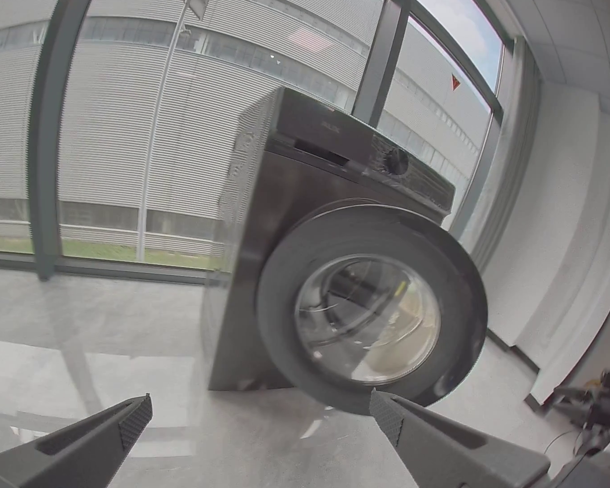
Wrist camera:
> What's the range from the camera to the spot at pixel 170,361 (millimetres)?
Approx. 647 millimetres
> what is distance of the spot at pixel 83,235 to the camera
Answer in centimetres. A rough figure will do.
Approx. 84 centimetres
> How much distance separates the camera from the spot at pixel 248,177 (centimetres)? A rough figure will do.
Approx. 45 centimetres
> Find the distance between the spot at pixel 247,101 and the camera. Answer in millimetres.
Approx. 1005 millimetres
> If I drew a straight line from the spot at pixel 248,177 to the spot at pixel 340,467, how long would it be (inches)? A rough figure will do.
Approx. 33 inches
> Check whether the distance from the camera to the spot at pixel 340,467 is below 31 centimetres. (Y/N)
N
